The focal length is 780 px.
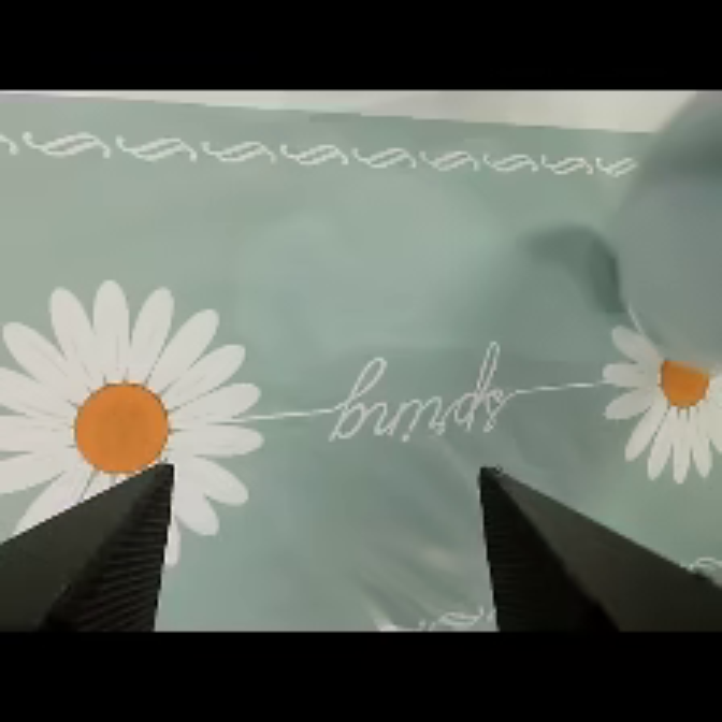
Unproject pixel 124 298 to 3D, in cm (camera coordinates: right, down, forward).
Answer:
(-8.7, -3.1, 31.8)

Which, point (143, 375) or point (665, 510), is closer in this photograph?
point (143, 375)

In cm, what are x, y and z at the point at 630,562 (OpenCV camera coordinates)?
(3.3, 2.2, 8.8)

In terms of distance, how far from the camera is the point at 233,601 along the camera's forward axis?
343 millimetres

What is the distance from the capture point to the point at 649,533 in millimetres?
441

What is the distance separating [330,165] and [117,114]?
94 mm

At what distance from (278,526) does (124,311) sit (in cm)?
11.7

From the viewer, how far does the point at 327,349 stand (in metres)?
0.355

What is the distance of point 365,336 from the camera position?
36.2 cm

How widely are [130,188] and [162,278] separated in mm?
39

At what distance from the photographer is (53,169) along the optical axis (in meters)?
0.304

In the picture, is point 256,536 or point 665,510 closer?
point 256,536

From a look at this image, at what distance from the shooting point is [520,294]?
396 mm

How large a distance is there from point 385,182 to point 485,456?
14.5 cm

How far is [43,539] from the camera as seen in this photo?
0.298ft

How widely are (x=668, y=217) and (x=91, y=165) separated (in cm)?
30.9

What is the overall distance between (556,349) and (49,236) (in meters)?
0.253

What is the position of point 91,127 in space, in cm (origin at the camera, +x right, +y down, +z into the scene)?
(-9.8, -9.8, 30.9)

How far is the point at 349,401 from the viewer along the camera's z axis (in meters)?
0.361

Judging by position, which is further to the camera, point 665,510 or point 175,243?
point 665,510

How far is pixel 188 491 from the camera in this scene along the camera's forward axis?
33.2 centimetres
